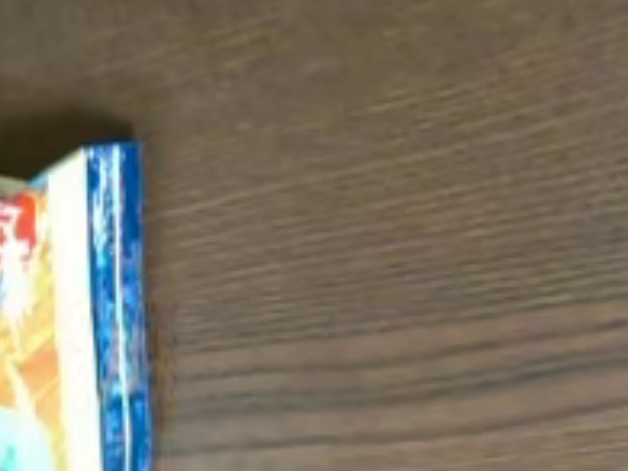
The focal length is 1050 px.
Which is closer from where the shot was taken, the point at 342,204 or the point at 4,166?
the point at 342,204

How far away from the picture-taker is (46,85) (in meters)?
0.261

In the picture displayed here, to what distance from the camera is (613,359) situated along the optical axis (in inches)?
9.43

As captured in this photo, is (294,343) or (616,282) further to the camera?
(294,343)

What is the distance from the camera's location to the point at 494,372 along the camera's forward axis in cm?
24.9

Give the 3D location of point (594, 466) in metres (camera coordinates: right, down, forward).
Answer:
(0.065, 0.053, 0.249)

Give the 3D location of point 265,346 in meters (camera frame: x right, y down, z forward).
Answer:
(-0.012, 0.028, 0.266)

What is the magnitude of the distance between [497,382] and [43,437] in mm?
114

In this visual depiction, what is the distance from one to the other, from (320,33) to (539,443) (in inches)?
4.26

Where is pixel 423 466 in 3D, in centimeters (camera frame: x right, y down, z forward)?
(2.7, 5.6, 26.2)

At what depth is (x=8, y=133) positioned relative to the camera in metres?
0.269

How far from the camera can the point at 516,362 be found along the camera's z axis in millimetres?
247

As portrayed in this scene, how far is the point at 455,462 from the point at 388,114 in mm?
87

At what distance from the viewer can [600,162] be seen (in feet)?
0.744

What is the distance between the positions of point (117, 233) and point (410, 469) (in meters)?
0.092

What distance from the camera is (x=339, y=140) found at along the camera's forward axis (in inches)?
9.55

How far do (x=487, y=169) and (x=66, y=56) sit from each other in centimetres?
10.7

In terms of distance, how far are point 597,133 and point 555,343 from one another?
0.162ft

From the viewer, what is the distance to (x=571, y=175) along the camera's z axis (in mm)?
229

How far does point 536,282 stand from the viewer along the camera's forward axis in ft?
0.785
